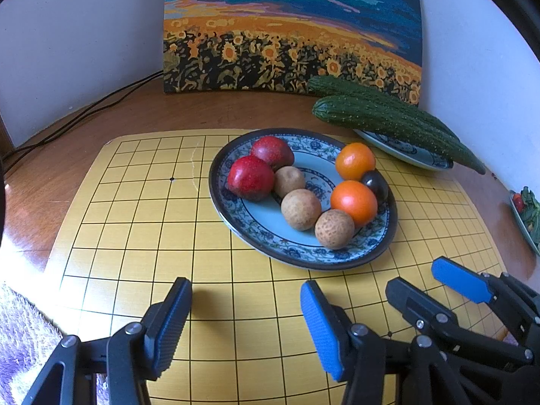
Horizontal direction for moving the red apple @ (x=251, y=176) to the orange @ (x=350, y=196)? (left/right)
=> right
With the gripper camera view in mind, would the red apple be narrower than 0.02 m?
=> no
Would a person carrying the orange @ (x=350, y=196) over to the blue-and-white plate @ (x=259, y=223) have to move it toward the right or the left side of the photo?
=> left
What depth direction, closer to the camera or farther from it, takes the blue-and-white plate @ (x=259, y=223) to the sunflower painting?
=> farther
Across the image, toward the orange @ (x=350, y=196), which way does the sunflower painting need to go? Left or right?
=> right
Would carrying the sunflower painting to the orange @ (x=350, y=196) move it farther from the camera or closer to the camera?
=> closer
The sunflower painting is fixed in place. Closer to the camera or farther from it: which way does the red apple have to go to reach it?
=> farther
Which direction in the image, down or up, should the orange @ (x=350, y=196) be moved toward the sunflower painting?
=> up
